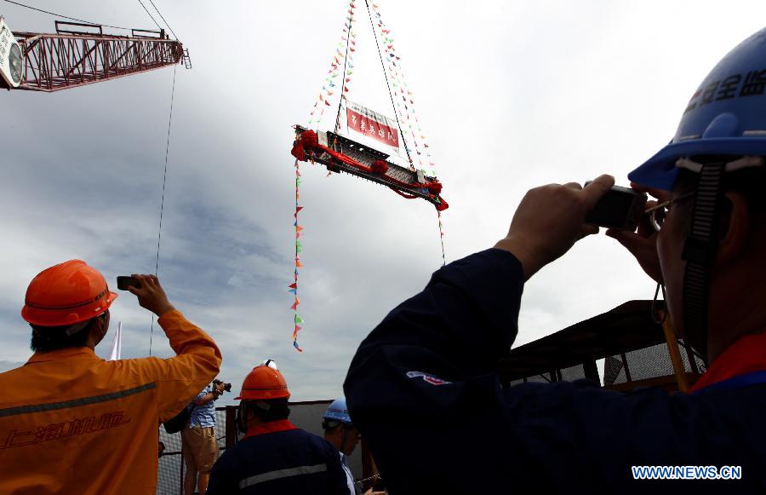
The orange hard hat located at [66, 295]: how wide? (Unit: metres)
0.18
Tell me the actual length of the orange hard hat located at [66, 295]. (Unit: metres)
0.26
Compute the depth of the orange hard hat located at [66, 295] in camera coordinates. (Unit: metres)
1.60
